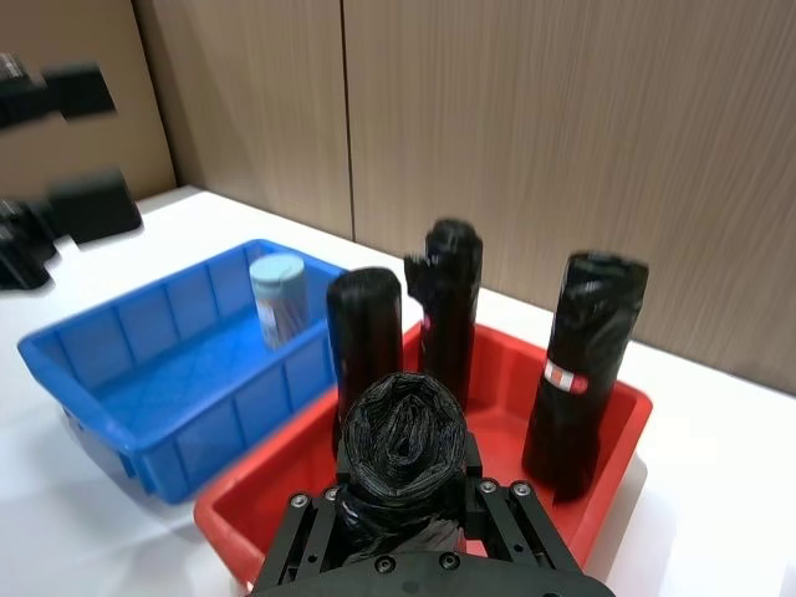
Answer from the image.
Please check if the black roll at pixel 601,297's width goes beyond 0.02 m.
yes
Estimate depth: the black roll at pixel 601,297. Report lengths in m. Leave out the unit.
0.271
